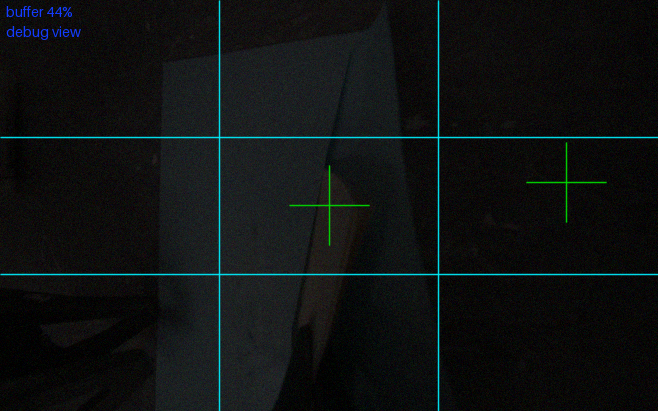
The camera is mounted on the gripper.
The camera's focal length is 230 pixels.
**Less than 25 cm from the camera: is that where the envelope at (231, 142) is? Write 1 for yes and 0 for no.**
1

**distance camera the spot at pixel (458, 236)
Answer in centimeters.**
7.6

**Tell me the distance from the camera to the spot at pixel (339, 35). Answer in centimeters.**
8.7

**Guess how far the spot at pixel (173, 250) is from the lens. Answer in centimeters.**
13.0

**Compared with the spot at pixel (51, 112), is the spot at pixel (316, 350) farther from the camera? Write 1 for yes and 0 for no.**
0

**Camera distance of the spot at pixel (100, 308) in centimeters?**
12.1

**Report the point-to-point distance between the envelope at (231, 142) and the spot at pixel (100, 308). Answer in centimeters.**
10.8

